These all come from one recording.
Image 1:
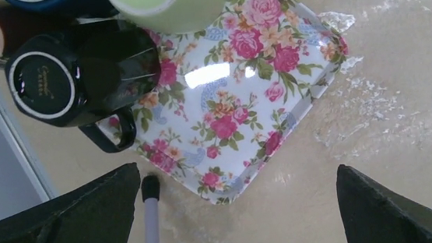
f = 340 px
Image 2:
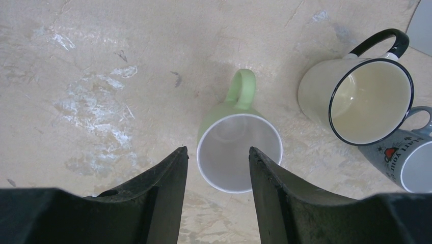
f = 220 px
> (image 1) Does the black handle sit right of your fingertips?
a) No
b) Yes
a)
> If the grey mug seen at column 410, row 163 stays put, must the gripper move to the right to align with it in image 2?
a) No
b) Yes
b)
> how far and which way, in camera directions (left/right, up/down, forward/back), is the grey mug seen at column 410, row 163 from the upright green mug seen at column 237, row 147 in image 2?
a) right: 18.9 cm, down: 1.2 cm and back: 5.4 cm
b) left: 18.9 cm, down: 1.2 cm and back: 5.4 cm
a)
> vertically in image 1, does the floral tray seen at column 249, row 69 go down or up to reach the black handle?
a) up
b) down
b)
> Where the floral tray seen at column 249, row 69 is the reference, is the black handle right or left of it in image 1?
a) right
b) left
b)
